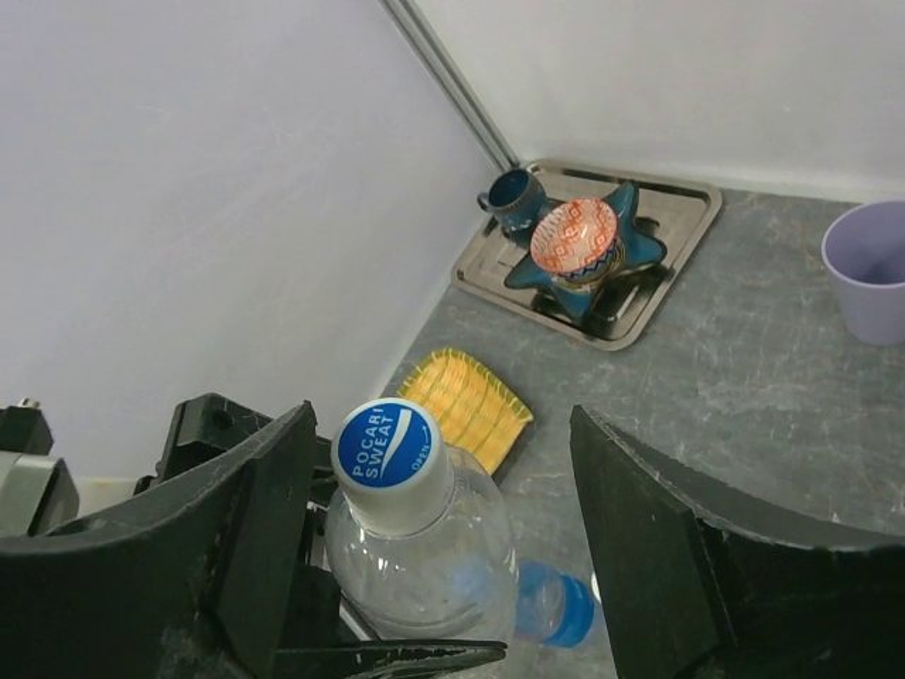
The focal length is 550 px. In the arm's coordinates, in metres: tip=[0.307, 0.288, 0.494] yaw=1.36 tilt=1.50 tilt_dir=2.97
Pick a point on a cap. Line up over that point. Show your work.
Cap: pixel (388, 453)
Going straight down, the gripper lands at: (442, 417)
Error right in the picture ~ -0.012 m
Error up in the picture ~ -0.010 m
Picture right, in the arm's axes = (cos(yaw), sin(yaw)) = (cos(1.36), sin(1.36)) = (0.209, 0.978)
Picture up, in the arm's axes = (-sin(yaw), cos(yaw)) = (-0.978, 0.209)
Move = error right * picture right + error up * picture up = -0.012 * (0.209, 0.978) + (-0.010) * (-0.978, 0.209) = (0.007, -0.014) m
New position = tip + move = (0.307, 0.288) + (0.007, -0.014) = (0.314, 0.274) m
Distance to move = sqrt(0.007**2 + (-0.014)**2) = 0.016 m
Lined up before moving (within 0.02 m)? 0.016 < 0.02, so yes
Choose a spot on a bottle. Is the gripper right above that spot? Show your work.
Bottle: pixel (419, 531)
Going straight down, the gripper lands at: (442, 417)
Error right in the picture ~ -0.022 m
Error up in the picture ~ -0.021 m
Picture right, in the arm's axes = (cos(yaw), sin(yaw)) = (cos(1.36), sin(1.36)) = (0.209, 0.978)
Picture up, in the arm's axes = (-sin(yaw), cos(yaw)) = (-0.978, 0.209)
Move = error right * picture right + error up * picture up = -0.022 * (0.209, 0.978) + (-0.021) * (-0.978, 0.209) = (0.016, -0.026) m
New position = tip + move = (0.307, 0.288) + (0.016, -0.026) = (0.323, 0.262) m
Distance to move = sqrt(0.016**2 + (-0.026)**2) = 0.031 m
Lined up (within 0.02 m)? 0.031 >= 0.02, so no
